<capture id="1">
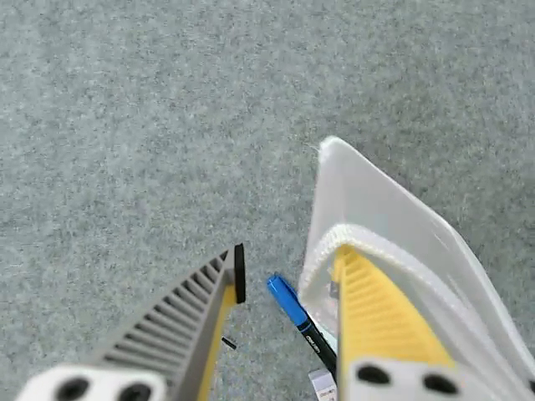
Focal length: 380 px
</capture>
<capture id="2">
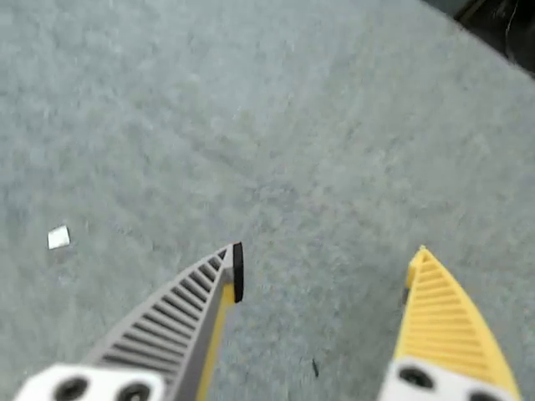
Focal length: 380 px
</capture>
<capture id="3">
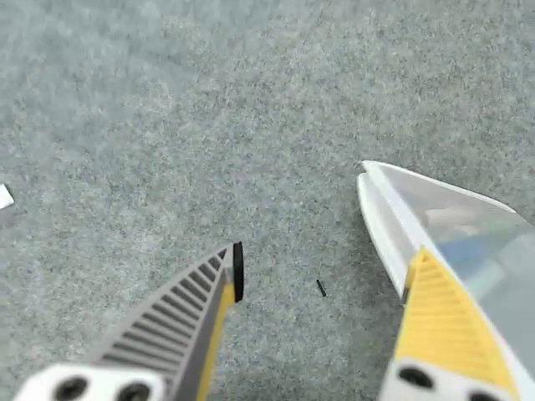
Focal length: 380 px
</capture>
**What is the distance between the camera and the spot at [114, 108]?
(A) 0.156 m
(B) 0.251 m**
B

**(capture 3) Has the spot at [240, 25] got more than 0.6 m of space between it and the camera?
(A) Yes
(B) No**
B

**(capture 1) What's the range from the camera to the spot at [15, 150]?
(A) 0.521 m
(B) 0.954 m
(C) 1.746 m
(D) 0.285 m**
D

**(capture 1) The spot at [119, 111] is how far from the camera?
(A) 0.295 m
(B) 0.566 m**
A

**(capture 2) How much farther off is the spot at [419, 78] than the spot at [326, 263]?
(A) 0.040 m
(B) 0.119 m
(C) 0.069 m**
C

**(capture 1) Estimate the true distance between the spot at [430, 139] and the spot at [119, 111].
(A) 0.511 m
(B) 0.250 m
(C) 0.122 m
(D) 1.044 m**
B

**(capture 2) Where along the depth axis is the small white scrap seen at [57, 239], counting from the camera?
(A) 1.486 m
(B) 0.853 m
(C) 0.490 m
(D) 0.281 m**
D

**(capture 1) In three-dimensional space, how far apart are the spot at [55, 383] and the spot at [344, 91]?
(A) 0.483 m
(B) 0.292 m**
B

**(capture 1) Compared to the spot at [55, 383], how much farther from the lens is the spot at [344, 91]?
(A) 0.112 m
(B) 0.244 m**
B

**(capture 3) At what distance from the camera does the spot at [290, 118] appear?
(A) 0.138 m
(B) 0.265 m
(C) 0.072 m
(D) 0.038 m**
B

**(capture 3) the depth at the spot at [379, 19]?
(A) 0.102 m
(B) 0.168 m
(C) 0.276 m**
C

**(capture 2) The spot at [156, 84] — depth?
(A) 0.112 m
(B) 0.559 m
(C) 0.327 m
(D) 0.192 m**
C

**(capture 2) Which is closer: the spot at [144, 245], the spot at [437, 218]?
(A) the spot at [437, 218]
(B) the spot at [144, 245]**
B

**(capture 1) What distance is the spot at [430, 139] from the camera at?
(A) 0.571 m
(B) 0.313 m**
B

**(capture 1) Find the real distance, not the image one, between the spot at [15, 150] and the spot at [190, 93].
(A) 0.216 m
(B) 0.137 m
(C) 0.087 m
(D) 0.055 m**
B

